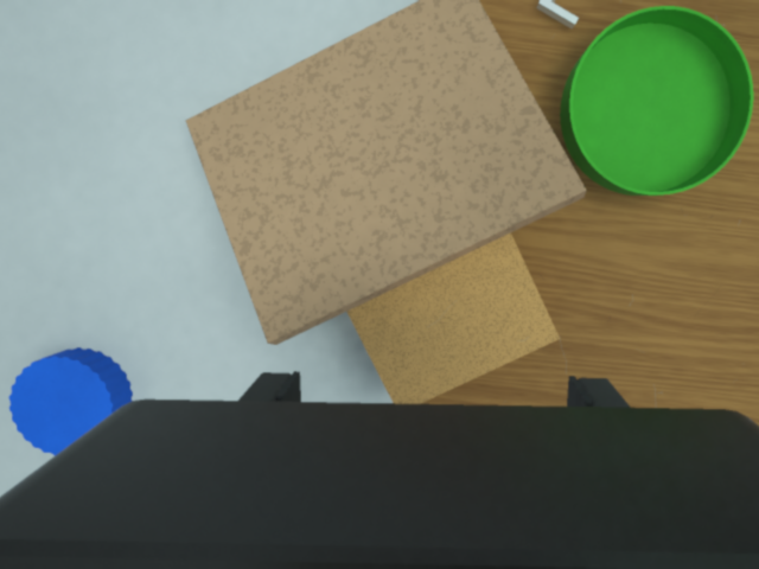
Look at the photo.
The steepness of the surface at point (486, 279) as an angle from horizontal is 0°.
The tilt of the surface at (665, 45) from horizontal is 0°.
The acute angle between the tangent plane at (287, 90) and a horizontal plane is 20°.
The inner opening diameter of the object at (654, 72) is 8.5 cm.
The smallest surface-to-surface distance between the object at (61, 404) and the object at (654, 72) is 27.0 cm.
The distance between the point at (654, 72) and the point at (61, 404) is 35.1 cm.
